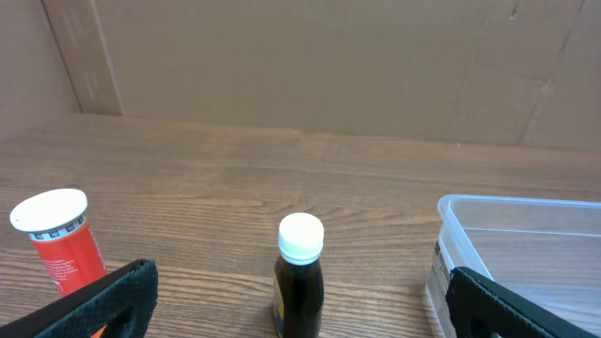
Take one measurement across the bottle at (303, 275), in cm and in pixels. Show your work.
Actual size: about 3.1 cm
Opposite edges: (275, 275), (321, 275)
Size in pixels = 321 - 275 = 46 px
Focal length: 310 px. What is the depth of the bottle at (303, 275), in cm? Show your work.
Depth = focal length * actual size / size in pixels = 310 * 3.1 / 46 = 20.9 cm
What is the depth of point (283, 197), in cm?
41.7
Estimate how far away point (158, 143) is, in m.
0.54
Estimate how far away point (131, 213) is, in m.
0.37
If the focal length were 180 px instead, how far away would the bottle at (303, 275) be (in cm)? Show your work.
Depth = focal length * actual size / size in pixels = 180 * 3.1 / 46 = 12.1 cm
